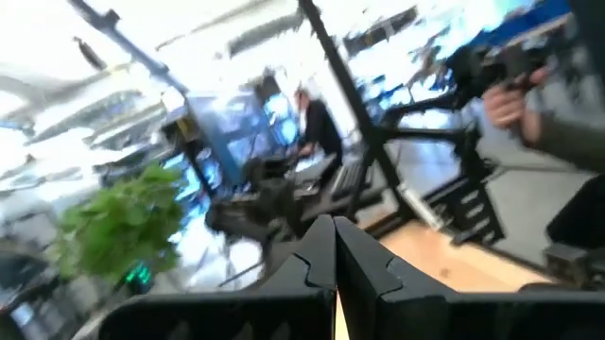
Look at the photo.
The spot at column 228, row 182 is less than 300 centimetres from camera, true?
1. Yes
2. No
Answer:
1. Yes
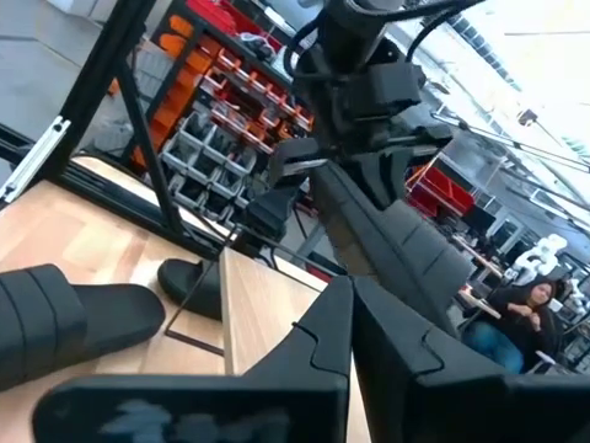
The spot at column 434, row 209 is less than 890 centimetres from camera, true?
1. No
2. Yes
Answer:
2. Yes
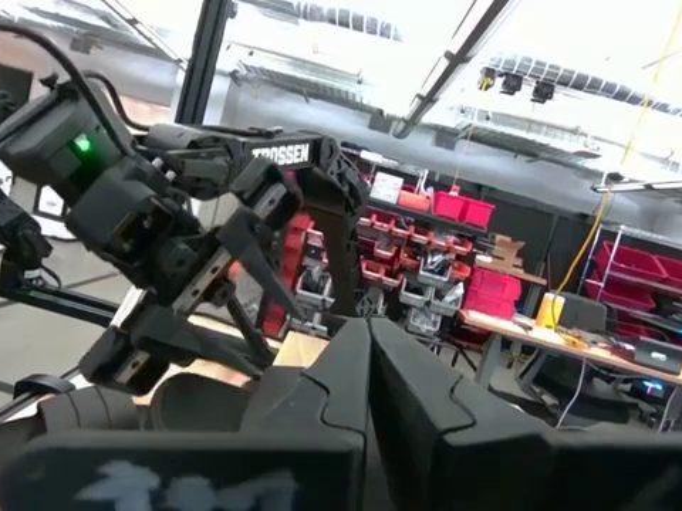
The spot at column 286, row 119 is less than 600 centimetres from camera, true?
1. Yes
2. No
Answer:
1. Yes
